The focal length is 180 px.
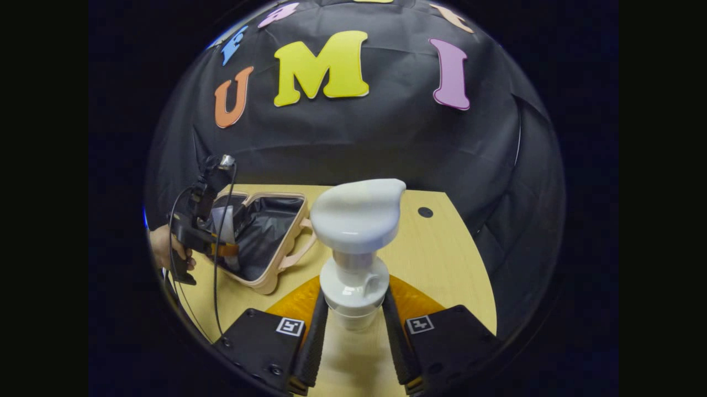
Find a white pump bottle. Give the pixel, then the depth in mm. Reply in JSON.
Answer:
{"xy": [356, 220], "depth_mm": 74}

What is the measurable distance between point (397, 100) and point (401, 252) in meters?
0.549

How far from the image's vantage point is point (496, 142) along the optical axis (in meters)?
0.523

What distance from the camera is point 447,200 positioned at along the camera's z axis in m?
0.650

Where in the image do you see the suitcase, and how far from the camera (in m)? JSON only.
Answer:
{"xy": [270, 284], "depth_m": 0.349}

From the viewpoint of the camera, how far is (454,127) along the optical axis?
1.721 ft

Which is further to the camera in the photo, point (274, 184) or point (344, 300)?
point (274, 184)

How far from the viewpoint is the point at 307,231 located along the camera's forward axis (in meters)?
0.528

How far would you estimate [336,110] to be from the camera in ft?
1.772

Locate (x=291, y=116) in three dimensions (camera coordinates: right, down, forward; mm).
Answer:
(-226, -433, 576)

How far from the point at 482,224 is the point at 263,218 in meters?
1.071

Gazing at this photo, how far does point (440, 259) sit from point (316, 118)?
0.663m

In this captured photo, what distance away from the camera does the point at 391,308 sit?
0.293 feet

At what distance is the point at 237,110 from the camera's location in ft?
1.862

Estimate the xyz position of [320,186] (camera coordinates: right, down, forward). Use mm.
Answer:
(-130, -144, 771)

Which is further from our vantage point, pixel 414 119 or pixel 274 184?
pixel 274 184

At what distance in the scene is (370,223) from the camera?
72mm

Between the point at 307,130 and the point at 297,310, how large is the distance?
690 millimetres

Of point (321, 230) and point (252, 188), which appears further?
point (252, 188)
